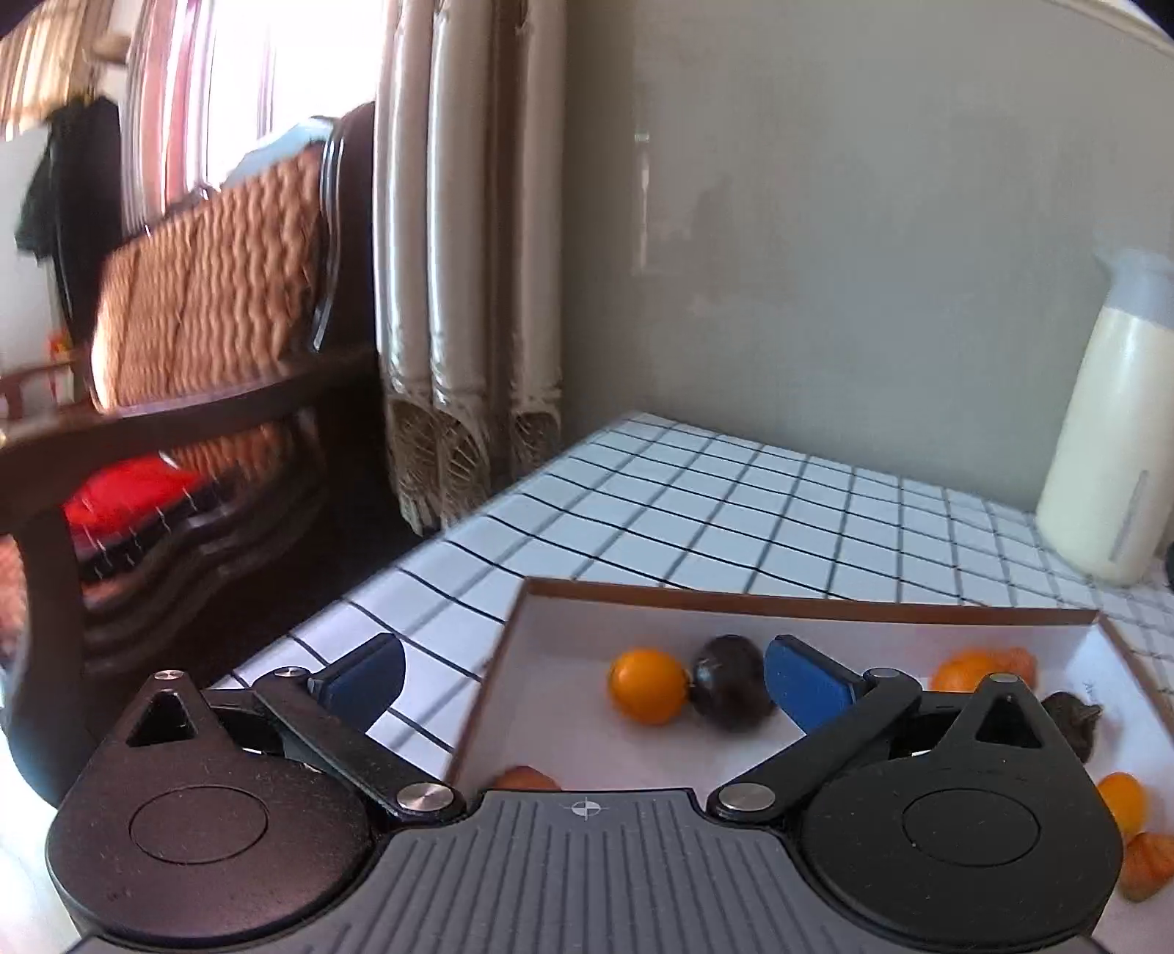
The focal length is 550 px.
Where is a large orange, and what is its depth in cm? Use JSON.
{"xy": [646, 680], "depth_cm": 21.3}
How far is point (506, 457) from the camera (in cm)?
59.8
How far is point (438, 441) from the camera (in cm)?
56.7
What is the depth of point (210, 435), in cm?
43.5
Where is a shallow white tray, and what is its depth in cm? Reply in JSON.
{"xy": [544, 710], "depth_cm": 22.2}
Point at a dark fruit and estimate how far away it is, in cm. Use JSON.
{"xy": [727, 690], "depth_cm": 20.6}
